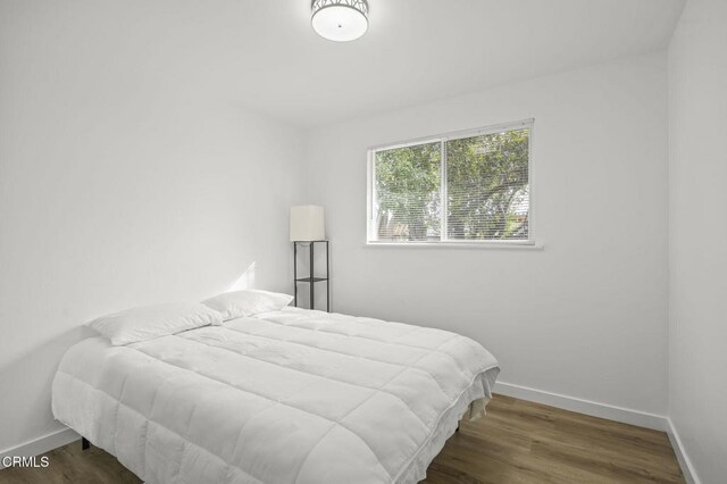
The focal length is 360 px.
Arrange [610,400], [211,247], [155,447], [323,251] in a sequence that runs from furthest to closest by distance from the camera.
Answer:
1. [323,251]
2. [211,247]
3. [610,400]
4. [155,447]

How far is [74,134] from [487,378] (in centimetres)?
307

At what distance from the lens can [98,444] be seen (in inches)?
70.0

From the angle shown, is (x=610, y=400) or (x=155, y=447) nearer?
(x=155, y=447)

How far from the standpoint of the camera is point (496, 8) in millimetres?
1997

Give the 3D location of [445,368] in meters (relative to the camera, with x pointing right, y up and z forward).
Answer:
(0.43, -0.66, 1.85)

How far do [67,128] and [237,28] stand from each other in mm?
1269

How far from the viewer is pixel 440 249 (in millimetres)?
3246

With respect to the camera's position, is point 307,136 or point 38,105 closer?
point 38,105

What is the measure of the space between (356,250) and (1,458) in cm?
288

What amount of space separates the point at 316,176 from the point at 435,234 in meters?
1.59

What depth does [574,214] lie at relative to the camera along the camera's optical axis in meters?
2.66

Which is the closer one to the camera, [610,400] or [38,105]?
[38,105]

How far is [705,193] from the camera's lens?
1664mm

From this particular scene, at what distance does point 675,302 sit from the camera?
2.21 metres

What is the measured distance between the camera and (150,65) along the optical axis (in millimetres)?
2615

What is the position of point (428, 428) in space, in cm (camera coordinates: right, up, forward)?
(27, -77, 147)

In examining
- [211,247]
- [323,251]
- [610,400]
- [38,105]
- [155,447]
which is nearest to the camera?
[155,447]

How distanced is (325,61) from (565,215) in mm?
2124

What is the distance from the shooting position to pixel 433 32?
2.22 metres

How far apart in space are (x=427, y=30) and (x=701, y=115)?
4.92 feet

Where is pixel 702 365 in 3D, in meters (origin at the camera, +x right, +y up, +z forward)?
(1.63, -0.59, 1.71)

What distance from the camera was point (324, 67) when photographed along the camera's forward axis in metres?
2.68
